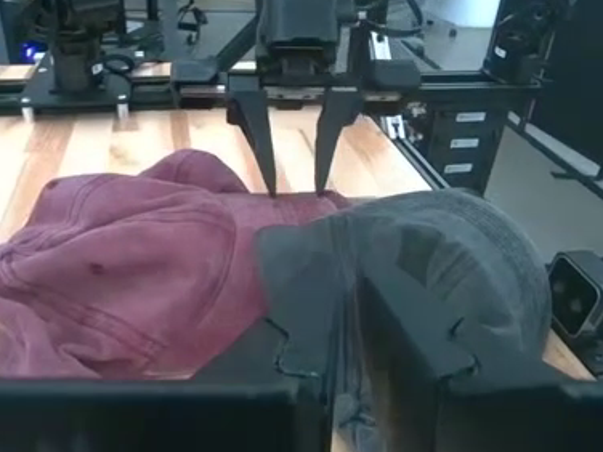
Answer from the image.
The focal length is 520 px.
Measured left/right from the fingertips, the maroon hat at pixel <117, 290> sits 0.117 metres left.
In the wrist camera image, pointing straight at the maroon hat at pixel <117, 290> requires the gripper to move down.
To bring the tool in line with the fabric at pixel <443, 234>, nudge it right.
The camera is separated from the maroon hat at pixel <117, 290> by 0.299 metres.
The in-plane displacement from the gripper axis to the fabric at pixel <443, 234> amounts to 0.072 metres right and 0.074 metres down.
